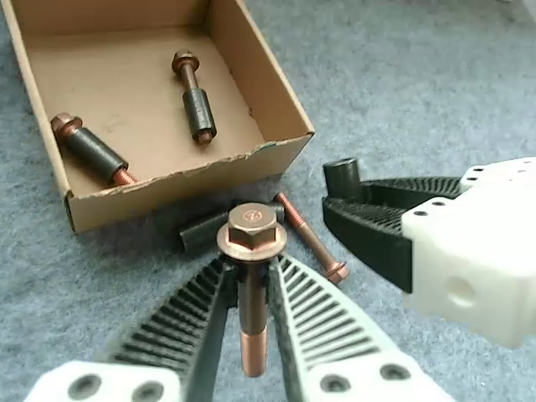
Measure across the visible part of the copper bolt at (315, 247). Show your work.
Physical size ≈ 5.9 cm
Opposite edges: (286, 214), (343, 278)
Size in pixels = sqrt((343 - 286)^2 + (278 - 214)^2) = 86 px
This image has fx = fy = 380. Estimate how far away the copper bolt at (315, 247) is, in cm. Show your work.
Distance from the camera = focal length * physical size / size in pixels = 380 * 5.9 / 86 = 26.1 cm
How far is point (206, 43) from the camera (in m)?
0.322
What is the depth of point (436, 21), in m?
0.452
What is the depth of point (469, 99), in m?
0.405
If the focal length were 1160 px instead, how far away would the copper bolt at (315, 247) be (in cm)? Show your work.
Distance from the camera = focal length * physical size / size in pixels = 1160 * 5.9 / 86 = 79.6 cm
